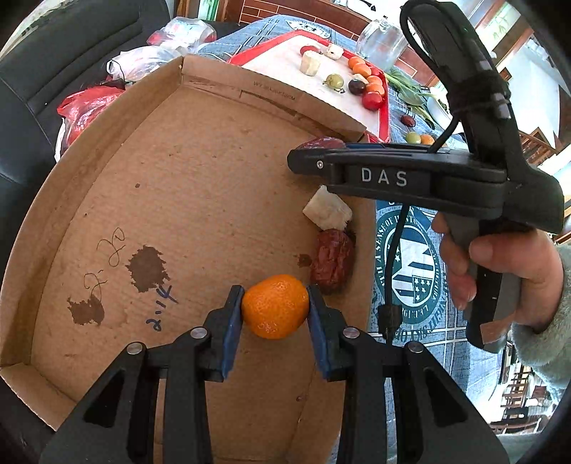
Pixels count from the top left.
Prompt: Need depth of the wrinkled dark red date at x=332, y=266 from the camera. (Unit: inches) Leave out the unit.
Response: 5.3

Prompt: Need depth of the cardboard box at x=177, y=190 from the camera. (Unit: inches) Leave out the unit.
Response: 5.4

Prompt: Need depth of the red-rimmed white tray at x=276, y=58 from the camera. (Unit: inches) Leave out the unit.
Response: 10.2

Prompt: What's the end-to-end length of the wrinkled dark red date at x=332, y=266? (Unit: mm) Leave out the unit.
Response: 43

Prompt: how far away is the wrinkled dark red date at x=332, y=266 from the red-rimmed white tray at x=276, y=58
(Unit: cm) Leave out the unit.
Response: 31.9

